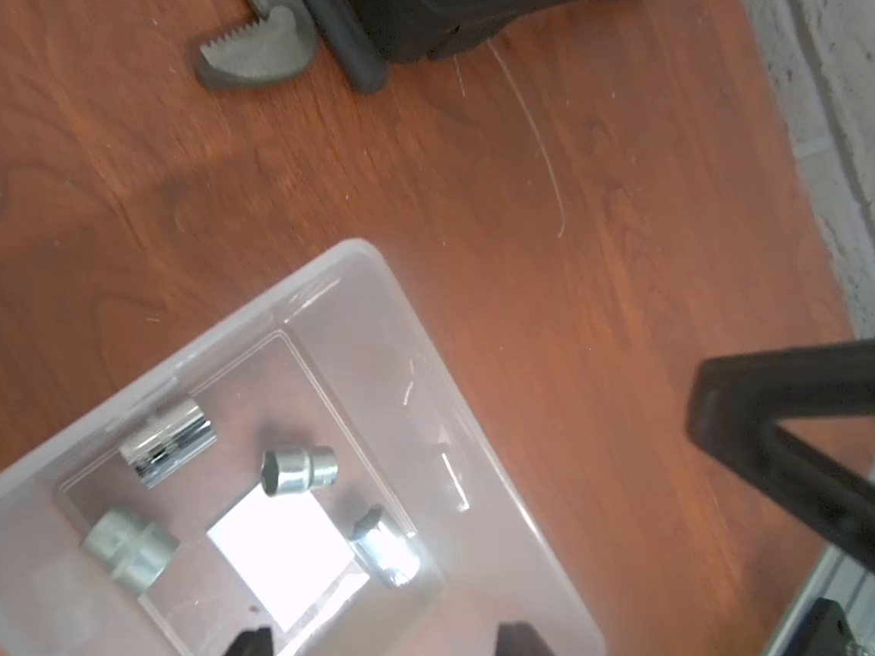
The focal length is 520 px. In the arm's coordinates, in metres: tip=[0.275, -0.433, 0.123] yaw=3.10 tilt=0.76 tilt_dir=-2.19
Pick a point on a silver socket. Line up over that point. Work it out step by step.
Silver socket: at (301, 470)
Going straight down, the gripper lands at: (259, 538)
Offset right in the image ≈ 0.013 m
Offset up in the image ≈ 0.023 m
Image right, in the arm's axes = (cos(yaw), sin(yaw)) = (cos(3.10), sin(3.10)) = (-0.999, 0.042)
Image up, in the arm's axes = (-sin(yaw), cos(yaw)) = (-0.042, -0.999)
Move = offset right × image right + offset up × image up = 0.013 × (-0.999, 0.042) + 0.023 × (-0.042, -0.999) = (-0.014, -0.022) m
Target = tip + move = (0.275, -0.433) + (-0.014, -0.022) = (0.261, -0.455) m
Length of the move = √((-0.014)² + (-0.022)²) = 0.026 m
Lined up to begin with (within 0.02 m)? 0.026 ≥ 0.02, so no
